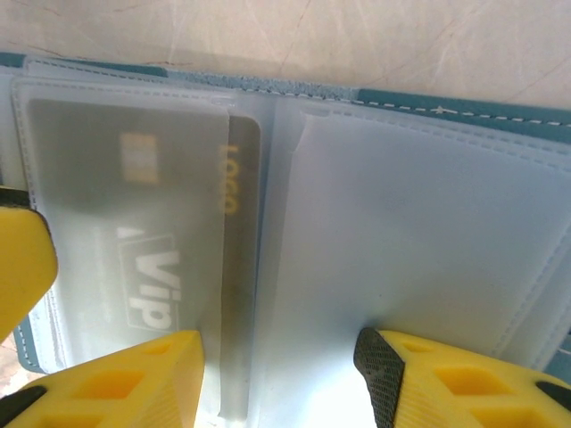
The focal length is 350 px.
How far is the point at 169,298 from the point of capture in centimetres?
9.3

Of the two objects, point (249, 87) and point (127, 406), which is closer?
point (127, 406)

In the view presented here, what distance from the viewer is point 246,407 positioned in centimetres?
10.7

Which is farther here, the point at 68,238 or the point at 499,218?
the point at 68,238

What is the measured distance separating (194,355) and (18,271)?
0.04 meters

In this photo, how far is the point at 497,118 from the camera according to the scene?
0.231ft

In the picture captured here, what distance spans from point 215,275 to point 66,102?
53 mm

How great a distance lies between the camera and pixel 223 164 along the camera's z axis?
7.8cm

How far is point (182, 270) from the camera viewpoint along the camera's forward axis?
0.09 meters

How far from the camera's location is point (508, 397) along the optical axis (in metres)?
0.06

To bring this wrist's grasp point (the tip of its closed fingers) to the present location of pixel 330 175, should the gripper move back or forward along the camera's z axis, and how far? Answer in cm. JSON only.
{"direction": "back", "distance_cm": 1.8}

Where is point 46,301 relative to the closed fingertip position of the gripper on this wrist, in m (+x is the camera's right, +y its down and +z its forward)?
(-0.074, -0.008, 0.015)

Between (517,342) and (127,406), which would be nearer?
(127,406)

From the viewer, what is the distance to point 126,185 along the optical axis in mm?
82

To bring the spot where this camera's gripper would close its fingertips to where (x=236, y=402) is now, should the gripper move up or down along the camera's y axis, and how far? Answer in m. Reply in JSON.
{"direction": "down", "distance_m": 0.022}

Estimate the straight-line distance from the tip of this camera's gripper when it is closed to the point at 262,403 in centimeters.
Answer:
2.5

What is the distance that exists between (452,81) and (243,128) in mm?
44

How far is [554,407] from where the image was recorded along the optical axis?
0.06m

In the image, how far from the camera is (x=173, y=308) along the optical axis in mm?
94

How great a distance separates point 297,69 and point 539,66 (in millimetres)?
47

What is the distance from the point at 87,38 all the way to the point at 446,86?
0.08 meters

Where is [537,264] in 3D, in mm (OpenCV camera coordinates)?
(52, 10, 71)

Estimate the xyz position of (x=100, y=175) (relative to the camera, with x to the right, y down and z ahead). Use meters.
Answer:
(-0.043, -0.009, 0.083)

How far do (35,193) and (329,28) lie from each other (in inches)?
3.27

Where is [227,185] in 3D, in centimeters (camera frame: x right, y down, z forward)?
(-1.2, -0.7, 7.9)
